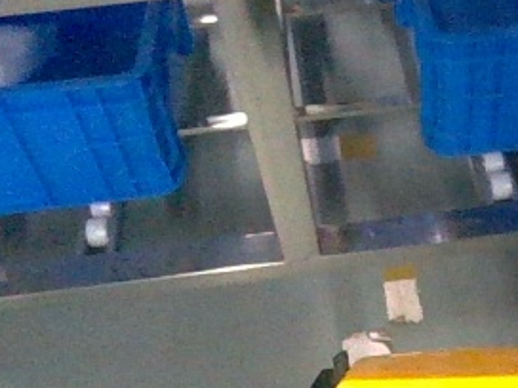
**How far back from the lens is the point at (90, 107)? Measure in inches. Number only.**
31.3

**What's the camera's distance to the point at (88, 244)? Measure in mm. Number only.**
878

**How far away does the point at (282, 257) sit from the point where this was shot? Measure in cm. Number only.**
81.3

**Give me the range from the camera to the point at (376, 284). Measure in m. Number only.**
1.061

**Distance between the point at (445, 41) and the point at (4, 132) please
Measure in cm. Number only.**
44.3

